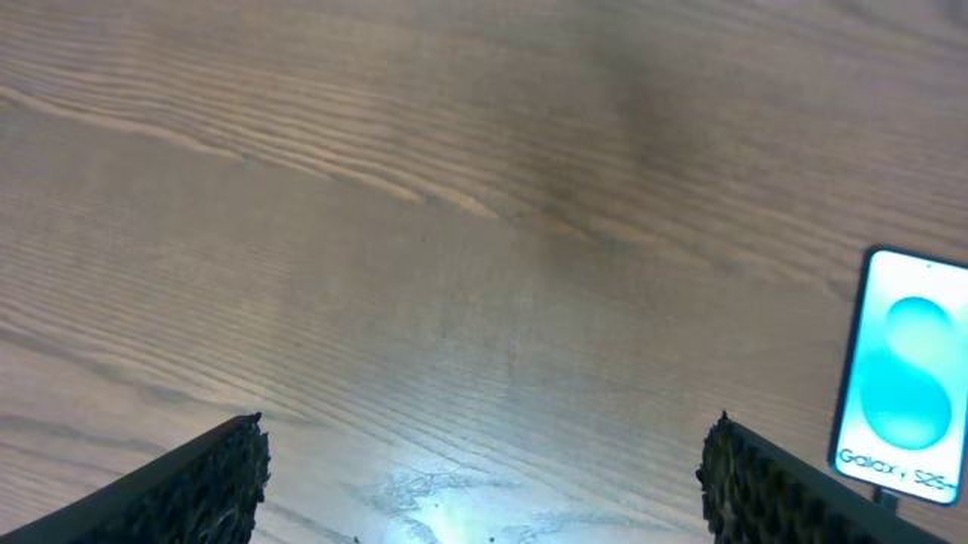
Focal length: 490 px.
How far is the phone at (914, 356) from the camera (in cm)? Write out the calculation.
Physical size: about 15.6 cm
Opposite edges: (891, 488), (932, 259)
Apparent size = sqrt((932 - 891)^2 + (488 - 259)^2) = 233 px
Depth = focal length * physical size / apparent size = 490 * 15.6 / 233 = 32.8 cm
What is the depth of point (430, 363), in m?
0.361
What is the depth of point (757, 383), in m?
0.338
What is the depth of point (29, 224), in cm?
41.0
